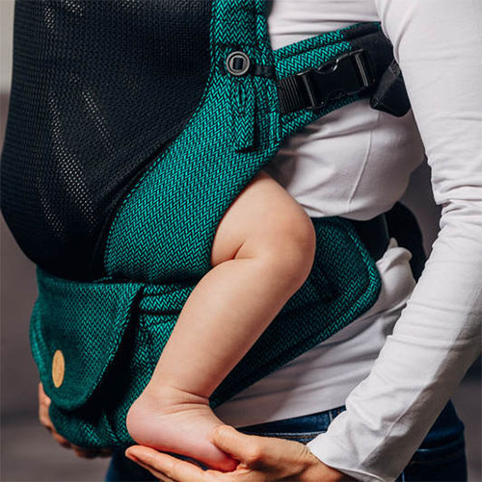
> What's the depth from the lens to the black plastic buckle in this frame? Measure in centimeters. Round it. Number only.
97
